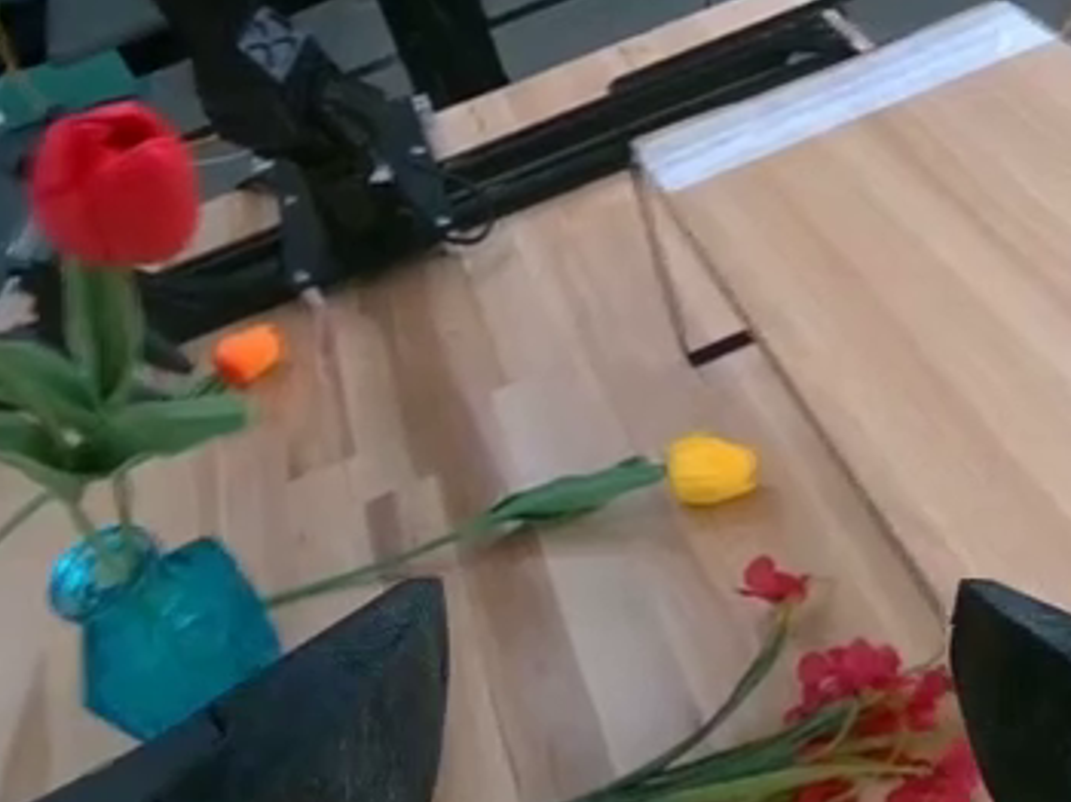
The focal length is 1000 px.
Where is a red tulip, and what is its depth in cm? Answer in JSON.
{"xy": [117, 197], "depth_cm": 20.6}
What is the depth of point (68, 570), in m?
0.407
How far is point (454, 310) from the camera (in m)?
0.671
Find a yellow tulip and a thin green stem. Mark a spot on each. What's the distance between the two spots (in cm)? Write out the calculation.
Yellow tulip: pixel (708, 463), depth: about 49.3 cm
Thin green stem: pixel (13, 521), depth: about 63.3 cm
Offset across the image: about 43.6 cm
Depth offset = 63.3 - 49.3 = 14.0 cm
Straight-line distance = sqrt(offset across the image^2 + depth offset^2) = sqrt(43.6^2 + 14.0^2) = 45.8 cm
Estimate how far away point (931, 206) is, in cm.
39.7
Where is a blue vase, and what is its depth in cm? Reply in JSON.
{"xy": [179, 625], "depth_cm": 41.3}
